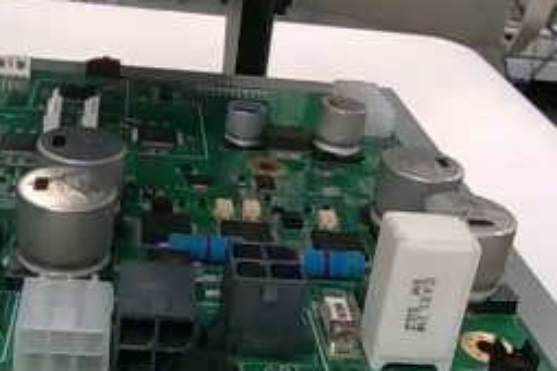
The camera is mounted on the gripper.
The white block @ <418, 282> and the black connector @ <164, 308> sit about 39mm from each other.
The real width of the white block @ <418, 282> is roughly 15mm.
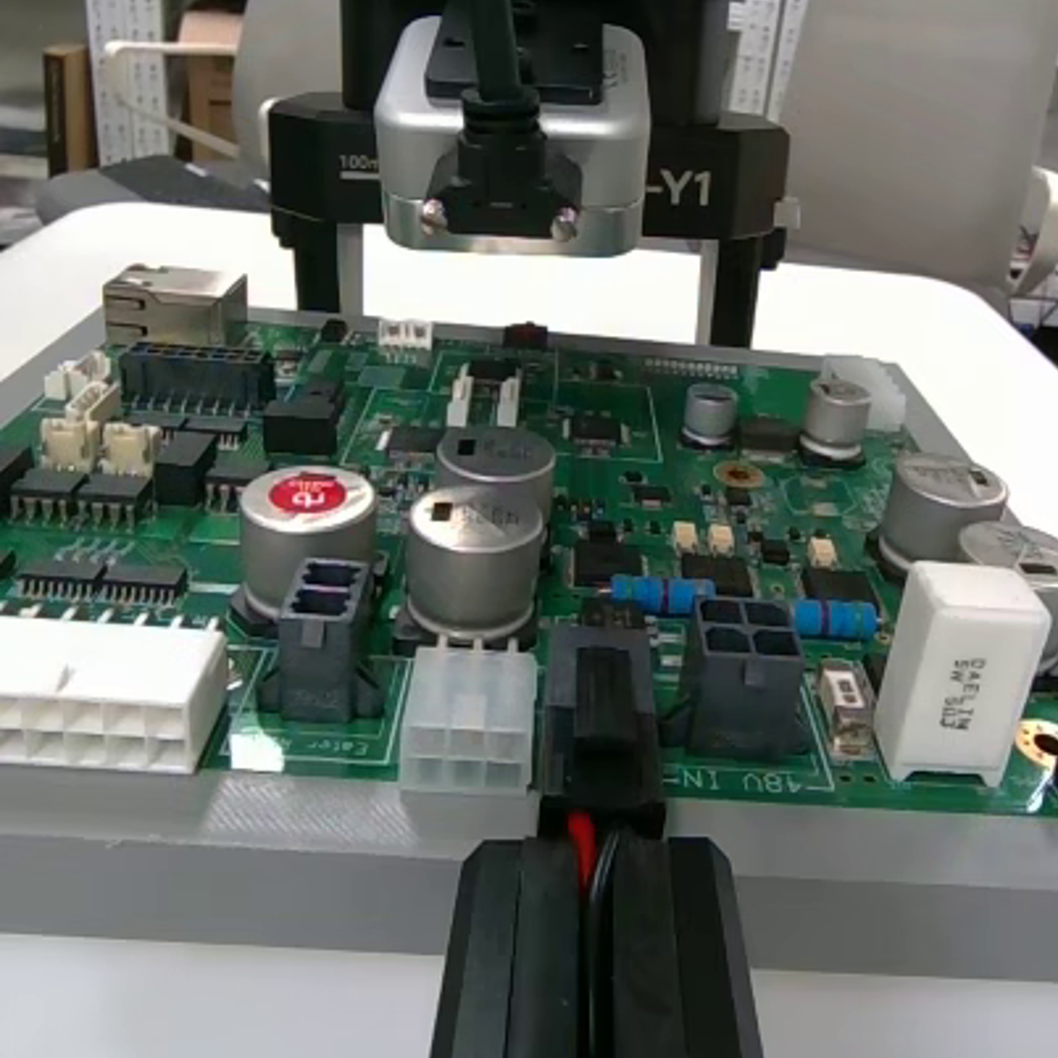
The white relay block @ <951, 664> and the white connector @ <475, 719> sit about 53mm from each other.
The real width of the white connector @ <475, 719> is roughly 14mm.
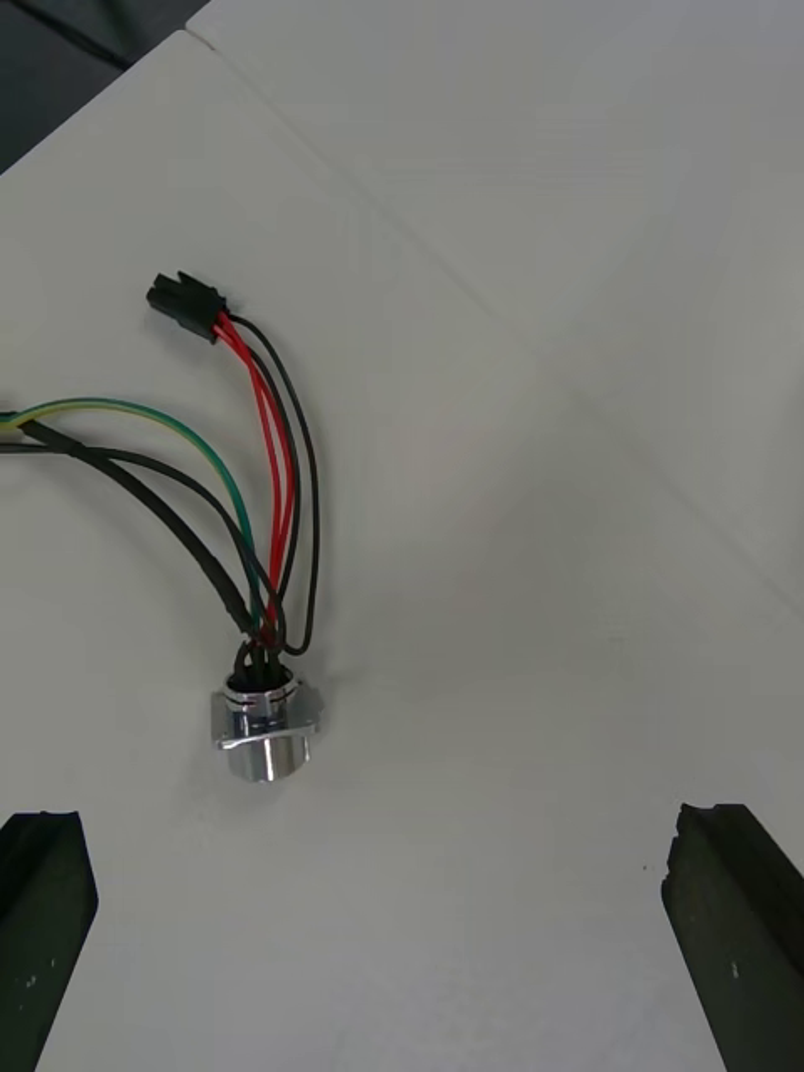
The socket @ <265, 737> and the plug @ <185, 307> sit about 143mm from each other.
